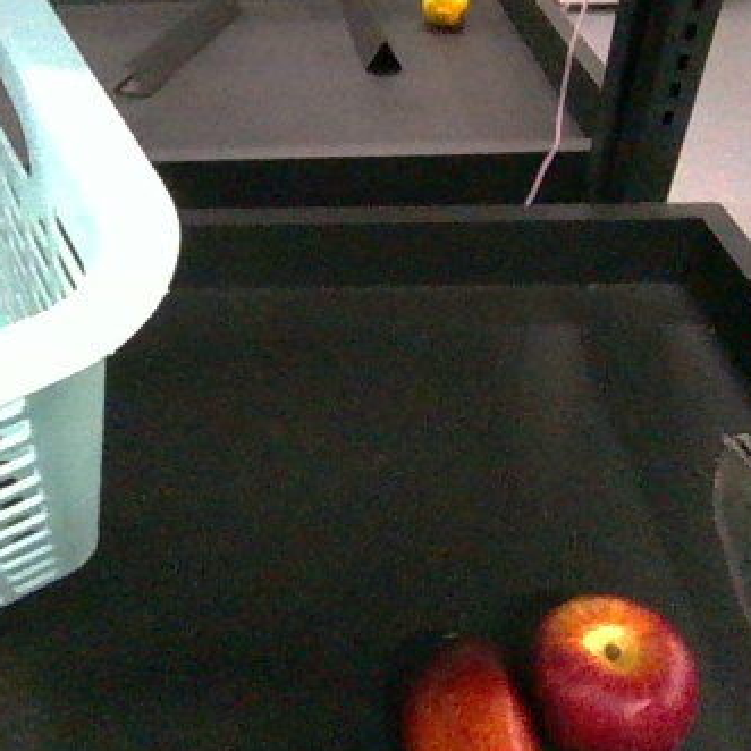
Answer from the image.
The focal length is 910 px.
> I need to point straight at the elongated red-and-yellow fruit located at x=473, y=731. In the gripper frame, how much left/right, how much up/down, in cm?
Right: 8.7cm / down: 33.6cm
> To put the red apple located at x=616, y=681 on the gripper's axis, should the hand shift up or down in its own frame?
Down
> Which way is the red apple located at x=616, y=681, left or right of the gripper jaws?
Right
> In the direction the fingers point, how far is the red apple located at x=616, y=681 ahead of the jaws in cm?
19.8cm
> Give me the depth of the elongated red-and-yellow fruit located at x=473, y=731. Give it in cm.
42.6cm
